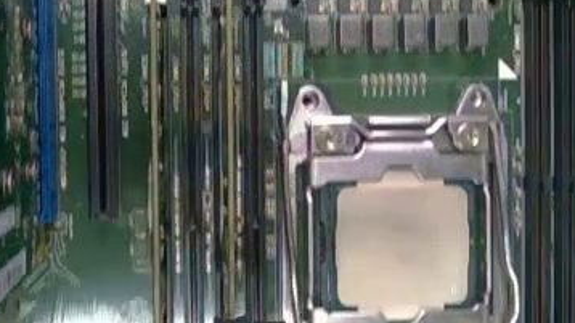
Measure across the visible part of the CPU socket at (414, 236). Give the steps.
True span ~ 7.2 cm
Edges: (289, 238), (509, 236)
Span in the image = sqrt((509 - 289)**2 + (238 - 236)**2) = 220 px
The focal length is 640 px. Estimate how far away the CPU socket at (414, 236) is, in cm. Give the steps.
Distance from the camera = focal length * true span / span in the image = 640 * 7.2 / 220 = 20.9 cm
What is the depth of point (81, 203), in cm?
21.0
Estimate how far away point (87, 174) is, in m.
0.210
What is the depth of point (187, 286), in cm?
20.9
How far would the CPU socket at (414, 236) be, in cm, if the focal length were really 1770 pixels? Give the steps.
Distance from the camera = focal length * true span / span in the image = 1770 * 7.2 / 220 = 57.9 cm
